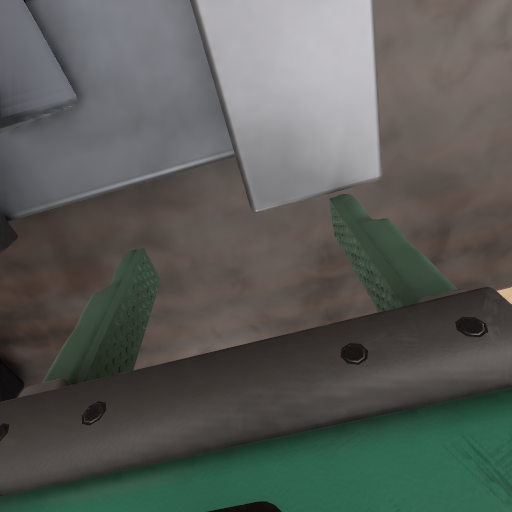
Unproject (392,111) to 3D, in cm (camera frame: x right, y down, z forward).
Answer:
(8.9, -9.5, 21.2)

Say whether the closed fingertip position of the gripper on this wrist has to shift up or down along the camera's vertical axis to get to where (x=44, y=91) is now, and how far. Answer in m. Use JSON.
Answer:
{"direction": "up", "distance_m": 0.064}

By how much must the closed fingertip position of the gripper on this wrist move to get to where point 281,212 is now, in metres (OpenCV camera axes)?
(0.027, -0.026, 0.092)

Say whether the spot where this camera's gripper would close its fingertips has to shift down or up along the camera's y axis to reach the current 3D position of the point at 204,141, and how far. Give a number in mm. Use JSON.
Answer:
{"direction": "up", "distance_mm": 58}

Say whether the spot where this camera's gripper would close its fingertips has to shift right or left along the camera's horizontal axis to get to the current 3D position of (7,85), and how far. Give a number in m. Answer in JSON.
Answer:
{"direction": "left", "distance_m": 0.083}

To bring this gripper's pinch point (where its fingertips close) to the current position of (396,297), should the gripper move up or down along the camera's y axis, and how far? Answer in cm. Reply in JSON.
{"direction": "down", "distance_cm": 1.8}

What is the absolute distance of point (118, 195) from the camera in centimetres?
22.9

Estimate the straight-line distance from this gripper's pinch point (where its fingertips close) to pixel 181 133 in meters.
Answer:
0.077

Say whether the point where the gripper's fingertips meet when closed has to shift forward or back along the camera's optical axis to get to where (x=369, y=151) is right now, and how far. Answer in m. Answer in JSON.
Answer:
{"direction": "back", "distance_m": 0.018}

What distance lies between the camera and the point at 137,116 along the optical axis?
175 mm

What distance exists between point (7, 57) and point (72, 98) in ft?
0.127

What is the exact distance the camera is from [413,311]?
6.3 centimetres

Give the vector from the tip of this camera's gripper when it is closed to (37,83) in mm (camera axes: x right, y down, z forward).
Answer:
(-85, -66, -16)

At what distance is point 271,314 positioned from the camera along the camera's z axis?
298 mm

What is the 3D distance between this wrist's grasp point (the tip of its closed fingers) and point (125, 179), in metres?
0.090

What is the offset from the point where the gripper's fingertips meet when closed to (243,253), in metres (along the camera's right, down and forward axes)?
(-0.003, 0.005, 0.109)

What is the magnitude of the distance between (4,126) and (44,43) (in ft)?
0.215

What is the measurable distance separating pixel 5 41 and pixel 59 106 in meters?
0.029

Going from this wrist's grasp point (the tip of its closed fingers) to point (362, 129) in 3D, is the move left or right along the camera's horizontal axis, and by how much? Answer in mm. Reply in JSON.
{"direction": "right", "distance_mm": 50}

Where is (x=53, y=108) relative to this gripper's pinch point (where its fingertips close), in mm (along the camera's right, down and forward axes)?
(-83, -59, -8)
